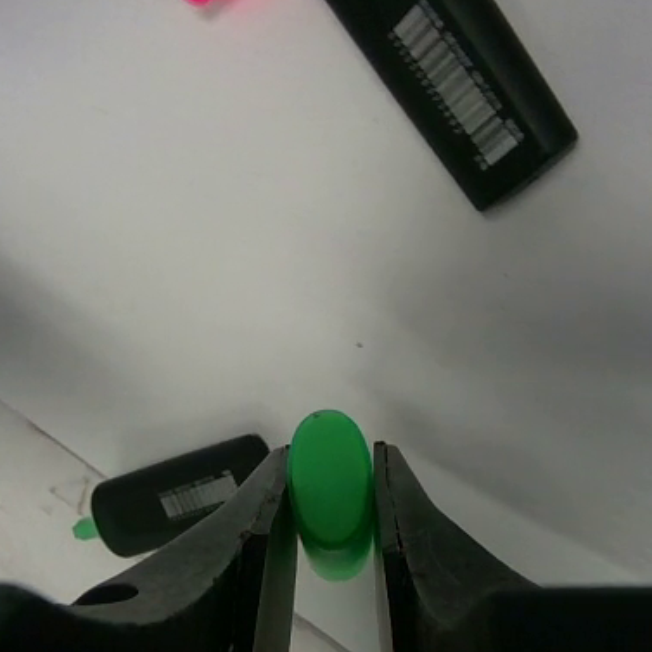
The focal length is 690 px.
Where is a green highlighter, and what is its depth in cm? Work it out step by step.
Location: (329, 450)
Opposite edges: (330, 410), (330, 580)
Apparent size = 580 - 410 = 170 px
Actual size ≈ 3.0 cm
Distance = focal length × actual size / apparent size = 690 × 3.0 / 170 = 12.2 cm
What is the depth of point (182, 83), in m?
0.18
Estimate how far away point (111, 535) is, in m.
0.22
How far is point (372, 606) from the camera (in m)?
0.07
